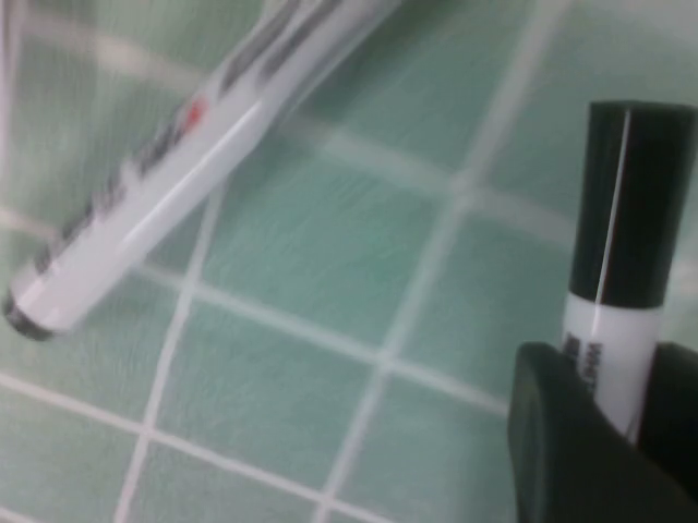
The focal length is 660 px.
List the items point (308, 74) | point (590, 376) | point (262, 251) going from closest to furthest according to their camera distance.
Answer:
1. point (590, 376)
2. point (308, 74)
3. point (262, 251)

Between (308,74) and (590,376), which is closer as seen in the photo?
(590,376)

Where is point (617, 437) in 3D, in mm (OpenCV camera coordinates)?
(34, 21, 81)

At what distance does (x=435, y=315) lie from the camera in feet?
0.49

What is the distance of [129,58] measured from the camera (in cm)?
13.9

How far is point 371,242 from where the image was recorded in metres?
0.15

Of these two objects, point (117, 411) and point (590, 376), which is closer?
point (590, 376)

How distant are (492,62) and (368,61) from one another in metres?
0.02

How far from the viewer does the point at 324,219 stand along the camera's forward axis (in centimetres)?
14.6

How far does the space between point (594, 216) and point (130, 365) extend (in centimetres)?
11.6

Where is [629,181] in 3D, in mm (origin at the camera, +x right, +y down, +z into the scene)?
(43, -13, 98)

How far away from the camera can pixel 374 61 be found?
0.435 ft

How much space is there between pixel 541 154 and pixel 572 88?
14 mm

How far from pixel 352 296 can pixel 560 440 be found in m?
0.07

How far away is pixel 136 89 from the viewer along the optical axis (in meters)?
0.14

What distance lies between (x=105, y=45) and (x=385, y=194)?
66 millimetres

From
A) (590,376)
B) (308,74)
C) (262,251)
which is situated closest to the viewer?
(590,376)

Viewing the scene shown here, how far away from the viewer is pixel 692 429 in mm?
97

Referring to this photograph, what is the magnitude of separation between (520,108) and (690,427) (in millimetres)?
67

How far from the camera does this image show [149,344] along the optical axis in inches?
6.41

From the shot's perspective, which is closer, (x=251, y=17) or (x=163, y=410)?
(x=251, y=17)

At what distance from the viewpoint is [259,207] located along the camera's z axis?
14.7 centimetres

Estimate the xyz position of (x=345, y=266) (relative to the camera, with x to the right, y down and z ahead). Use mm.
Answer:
(1, -1, 149)
